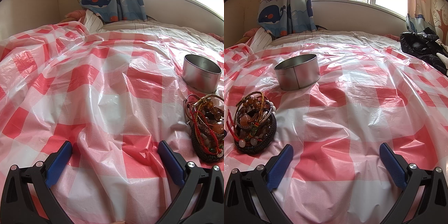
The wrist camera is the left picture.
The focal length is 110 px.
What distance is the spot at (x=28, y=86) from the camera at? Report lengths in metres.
approximately 0.16 metres

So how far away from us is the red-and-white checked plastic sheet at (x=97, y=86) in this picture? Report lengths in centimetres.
approximately 15 centimetres

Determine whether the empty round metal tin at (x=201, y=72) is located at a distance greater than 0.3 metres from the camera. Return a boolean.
false

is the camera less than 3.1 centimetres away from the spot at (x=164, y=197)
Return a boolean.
false

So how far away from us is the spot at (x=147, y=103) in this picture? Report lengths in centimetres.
approximately 13 centimetres

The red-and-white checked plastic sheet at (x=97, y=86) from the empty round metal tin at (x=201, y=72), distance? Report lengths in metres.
approximately 0.19 metres

